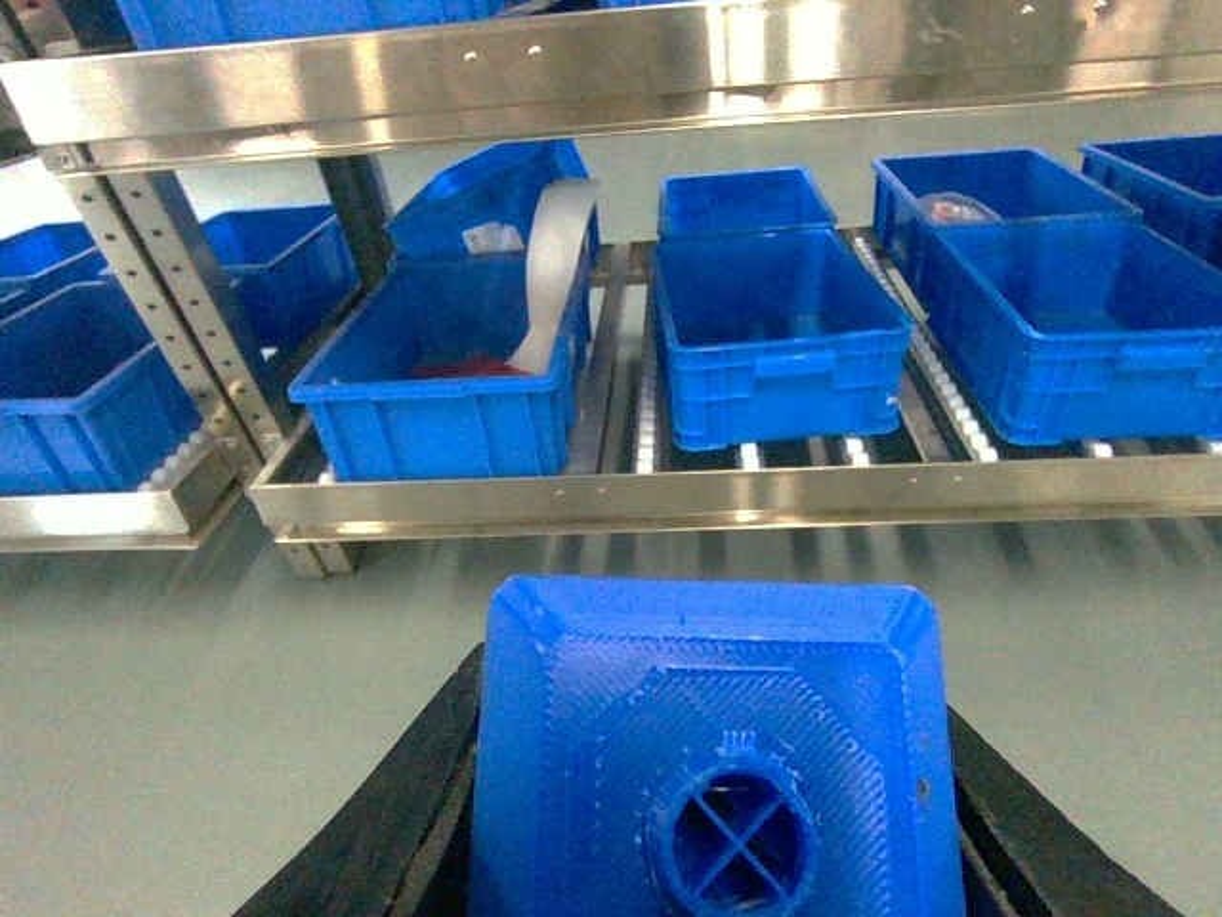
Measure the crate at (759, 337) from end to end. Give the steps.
Actual size ~ 32.9 cm
Edge pixels: (662, 347), (911, 323)
Size in the image = sqrt((911 - 662)**2 + (347 - 323)**2) = 250 px
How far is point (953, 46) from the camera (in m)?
0.653
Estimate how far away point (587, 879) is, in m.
0.064
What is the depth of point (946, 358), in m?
1.300
